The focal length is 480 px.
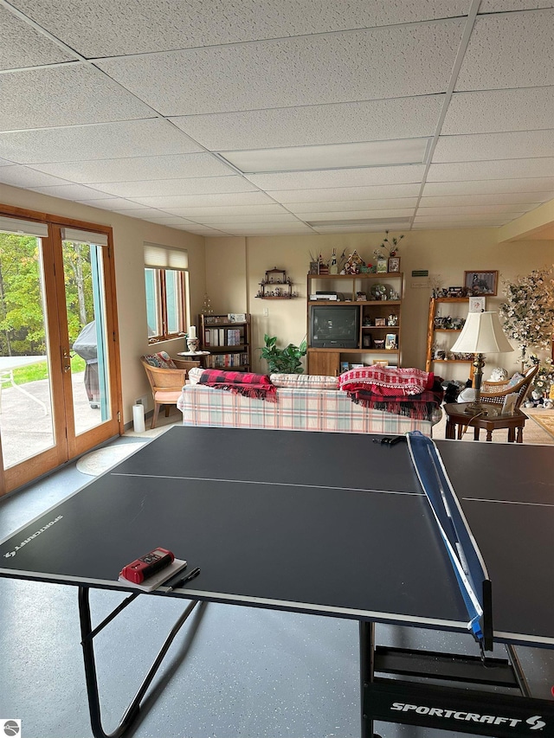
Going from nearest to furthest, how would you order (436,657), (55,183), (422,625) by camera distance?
(422,625) → (436,657) → (55,183)

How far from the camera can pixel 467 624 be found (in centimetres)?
115

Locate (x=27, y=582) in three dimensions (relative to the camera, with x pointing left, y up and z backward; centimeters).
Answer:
(140, -120, -271)

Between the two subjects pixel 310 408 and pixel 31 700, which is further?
pixel 310 408

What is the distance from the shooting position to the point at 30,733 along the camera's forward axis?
1.77m

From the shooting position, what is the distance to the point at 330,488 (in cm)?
193

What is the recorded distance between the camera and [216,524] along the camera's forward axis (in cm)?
164

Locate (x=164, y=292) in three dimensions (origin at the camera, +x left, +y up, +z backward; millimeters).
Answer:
(1542, 1048, -6645)

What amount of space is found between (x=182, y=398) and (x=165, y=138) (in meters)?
2.28

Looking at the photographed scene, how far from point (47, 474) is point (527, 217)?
218 inches

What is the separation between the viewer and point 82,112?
2156 millimetres

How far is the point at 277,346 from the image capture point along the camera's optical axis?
7738 millimetres

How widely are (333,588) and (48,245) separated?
3.85 m

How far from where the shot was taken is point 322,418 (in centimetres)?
398

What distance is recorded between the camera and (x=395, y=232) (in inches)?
278

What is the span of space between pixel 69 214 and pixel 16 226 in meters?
0.75

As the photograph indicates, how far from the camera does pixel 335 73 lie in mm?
1775

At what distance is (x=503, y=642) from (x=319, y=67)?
1.86 meters

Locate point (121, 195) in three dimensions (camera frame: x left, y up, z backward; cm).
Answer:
(131, 147, -408)

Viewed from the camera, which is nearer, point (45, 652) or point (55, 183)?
point (45, 652)

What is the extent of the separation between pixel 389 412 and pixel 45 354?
9.64 feet

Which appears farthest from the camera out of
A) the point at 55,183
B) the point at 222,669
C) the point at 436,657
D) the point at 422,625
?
the point at 55,183
